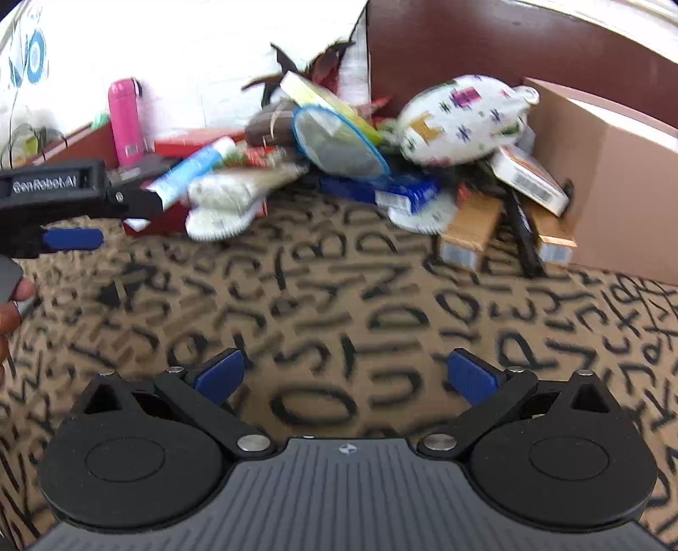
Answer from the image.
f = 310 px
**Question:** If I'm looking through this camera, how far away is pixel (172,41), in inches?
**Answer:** Somewhere near 16.5 inches.

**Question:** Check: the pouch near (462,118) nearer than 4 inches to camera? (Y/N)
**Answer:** N

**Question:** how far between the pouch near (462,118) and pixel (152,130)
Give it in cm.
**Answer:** Somewhere around 66.2 centimetres.

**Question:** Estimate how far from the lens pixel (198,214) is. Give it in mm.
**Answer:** 246 millimetres from the camera.

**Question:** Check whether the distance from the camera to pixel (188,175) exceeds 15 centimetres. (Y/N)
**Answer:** Y

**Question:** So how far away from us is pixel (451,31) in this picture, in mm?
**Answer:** 323 millimetres from the camera.

